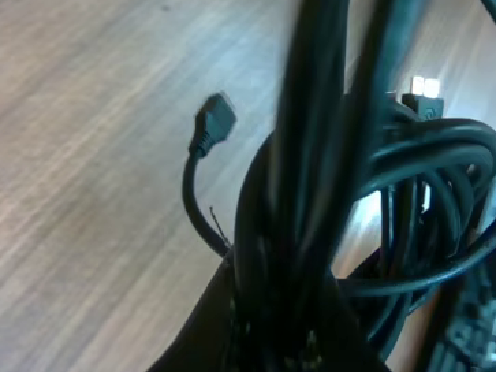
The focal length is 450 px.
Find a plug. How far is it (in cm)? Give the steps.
Position in the image: (216, 118)
Edges: (198, 153), (226, 97)
Apparent size = √((226 − 198)² + (153 − 97)²) = 63 px
Physical size ≈ 5.2 cm
Depth = focal length × physical size ÷ apparent size = 450 × 5.2 ÷ 63 = 37.1 cm
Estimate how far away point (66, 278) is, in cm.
27.5
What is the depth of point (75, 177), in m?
0.289
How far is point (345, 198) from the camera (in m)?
0.087
